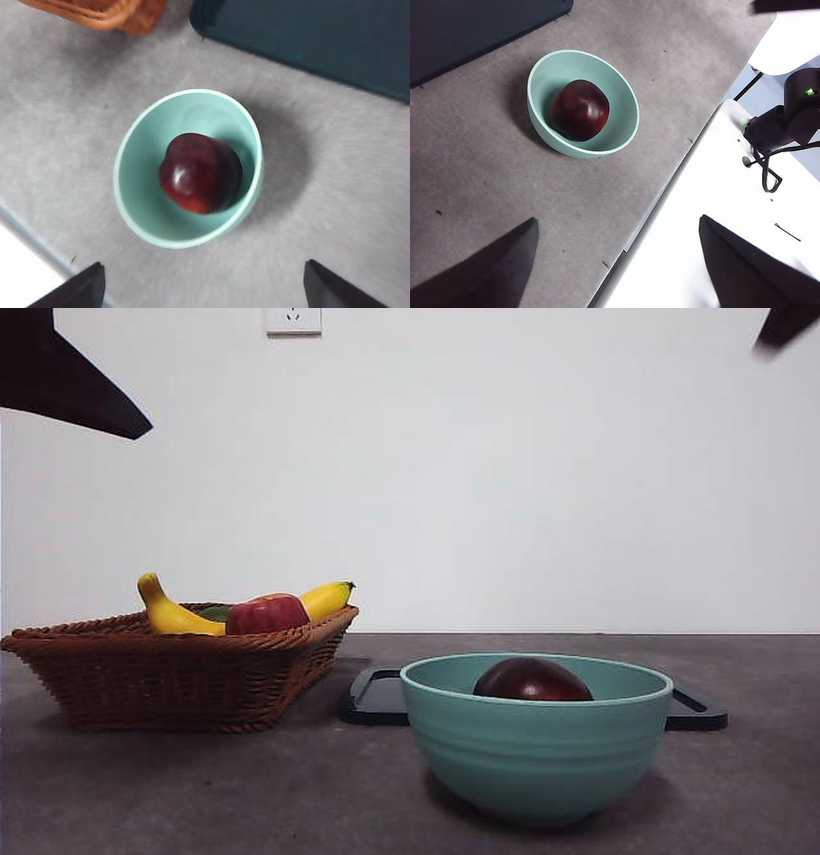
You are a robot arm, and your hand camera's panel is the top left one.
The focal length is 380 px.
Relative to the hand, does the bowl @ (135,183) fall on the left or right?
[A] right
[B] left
[B]
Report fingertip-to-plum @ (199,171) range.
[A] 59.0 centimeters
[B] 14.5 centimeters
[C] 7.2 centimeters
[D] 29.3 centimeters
[B]
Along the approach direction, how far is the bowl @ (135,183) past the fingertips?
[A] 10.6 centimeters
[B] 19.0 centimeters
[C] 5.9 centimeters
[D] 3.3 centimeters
[B]
